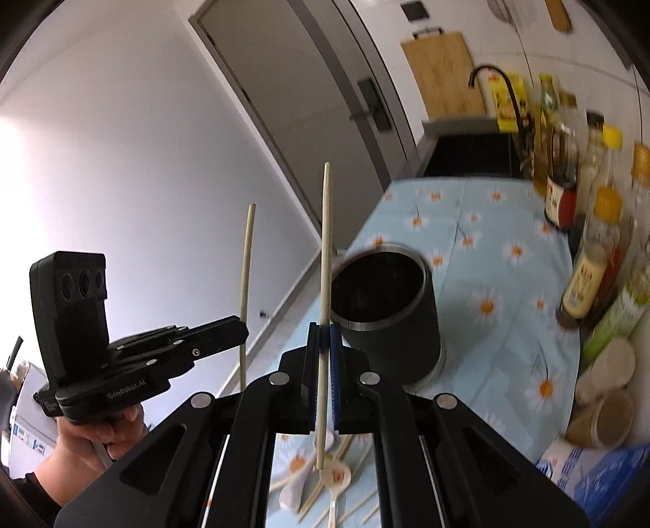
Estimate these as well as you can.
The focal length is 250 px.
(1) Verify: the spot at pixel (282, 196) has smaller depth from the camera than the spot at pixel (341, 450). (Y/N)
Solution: N.
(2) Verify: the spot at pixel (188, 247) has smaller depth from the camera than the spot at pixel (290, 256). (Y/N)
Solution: Y.
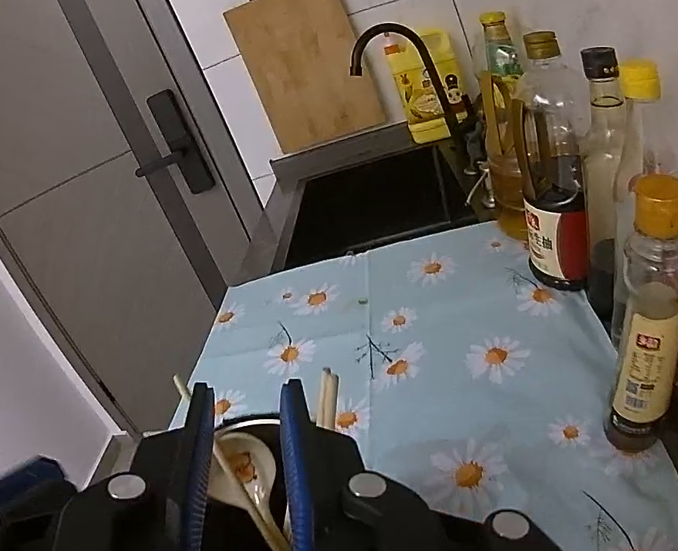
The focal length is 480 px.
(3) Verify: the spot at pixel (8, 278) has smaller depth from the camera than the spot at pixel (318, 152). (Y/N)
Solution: N.
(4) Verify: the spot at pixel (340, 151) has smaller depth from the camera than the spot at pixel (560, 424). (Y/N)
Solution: N.
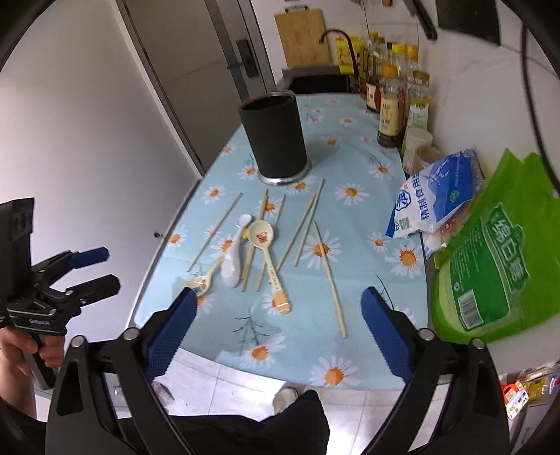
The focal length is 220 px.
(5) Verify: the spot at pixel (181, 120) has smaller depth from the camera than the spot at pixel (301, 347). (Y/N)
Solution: N.
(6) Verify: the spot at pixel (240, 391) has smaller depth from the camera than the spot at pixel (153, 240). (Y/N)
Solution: Y.
